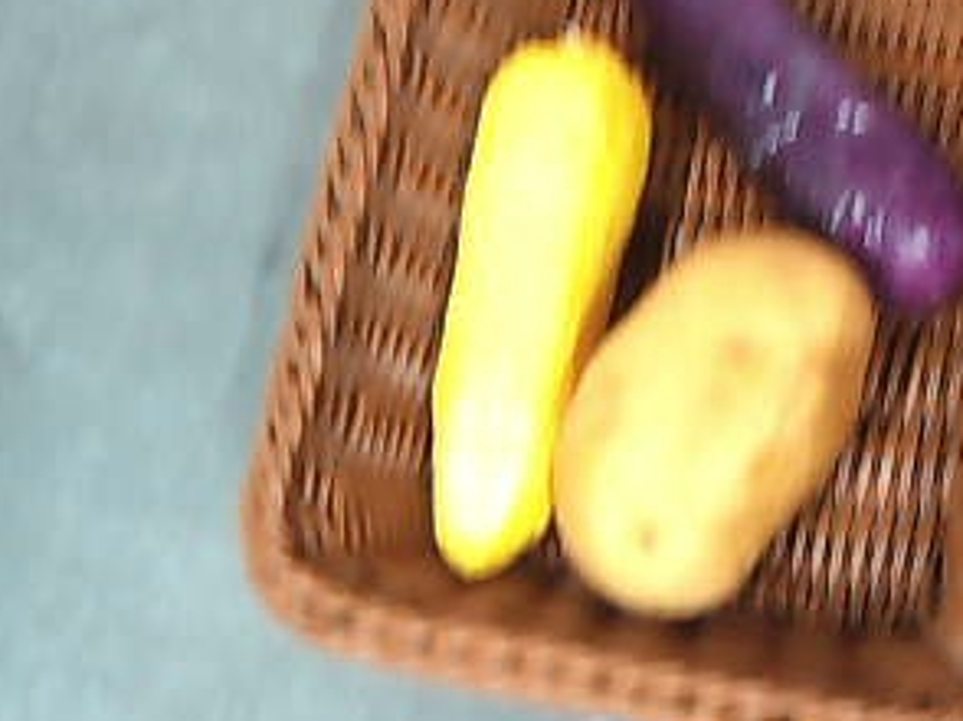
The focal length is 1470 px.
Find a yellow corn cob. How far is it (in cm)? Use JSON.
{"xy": [558, 168], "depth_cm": 35.4}
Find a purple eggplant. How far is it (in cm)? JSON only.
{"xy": [810, 126], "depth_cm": 34.3}
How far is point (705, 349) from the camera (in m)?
0.321
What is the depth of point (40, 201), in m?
0.443
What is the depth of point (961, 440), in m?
0.364
